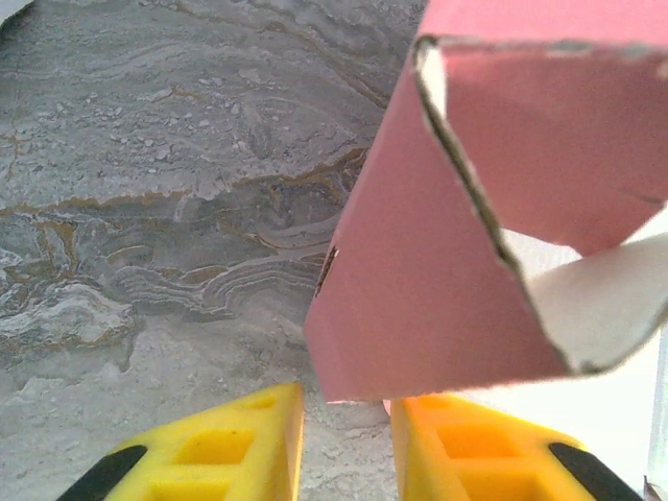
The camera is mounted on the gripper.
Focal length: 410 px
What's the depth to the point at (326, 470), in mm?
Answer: About 145 millimeters.
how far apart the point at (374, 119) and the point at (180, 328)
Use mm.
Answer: Around 130 millimeters, point to point.
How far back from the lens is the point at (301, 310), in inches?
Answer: 6.4 inches.
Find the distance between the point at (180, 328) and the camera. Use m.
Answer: I'd say 0.150 meters.
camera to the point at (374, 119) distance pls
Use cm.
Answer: I'd say 20.0 centimeters.
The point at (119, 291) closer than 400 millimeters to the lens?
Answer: Yes
